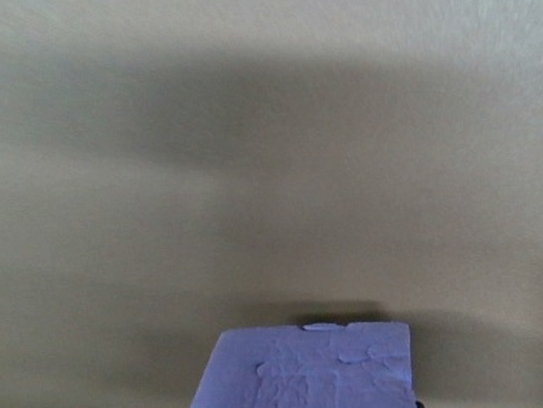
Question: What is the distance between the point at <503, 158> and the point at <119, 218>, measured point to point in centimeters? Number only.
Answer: 12.8

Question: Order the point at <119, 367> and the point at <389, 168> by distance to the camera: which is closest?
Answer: point at <389, 168>

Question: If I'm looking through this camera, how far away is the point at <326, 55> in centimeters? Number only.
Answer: 16.6

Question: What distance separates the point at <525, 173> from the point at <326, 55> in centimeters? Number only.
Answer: 7.0

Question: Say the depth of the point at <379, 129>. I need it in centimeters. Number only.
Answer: 16.8

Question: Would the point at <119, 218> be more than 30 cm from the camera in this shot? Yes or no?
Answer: No

